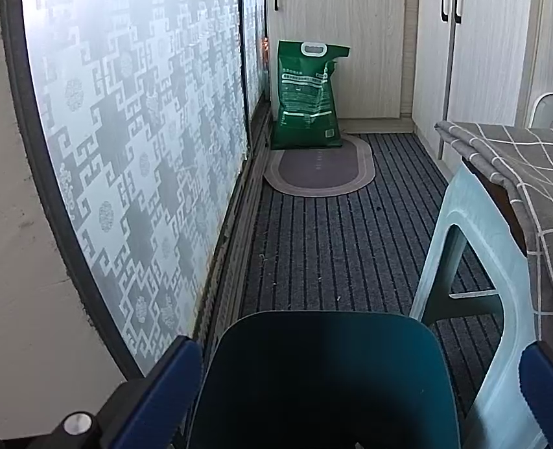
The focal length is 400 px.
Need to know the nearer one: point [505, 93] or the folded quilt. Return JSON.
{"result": null}

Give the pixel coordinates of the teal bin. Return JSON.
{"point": [323, 423]}

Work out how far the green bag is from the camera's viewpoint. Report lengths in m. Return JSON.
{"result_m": 1.434}

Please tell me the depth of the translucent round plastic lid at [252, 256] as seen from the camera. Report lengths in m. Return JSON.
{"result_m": null}

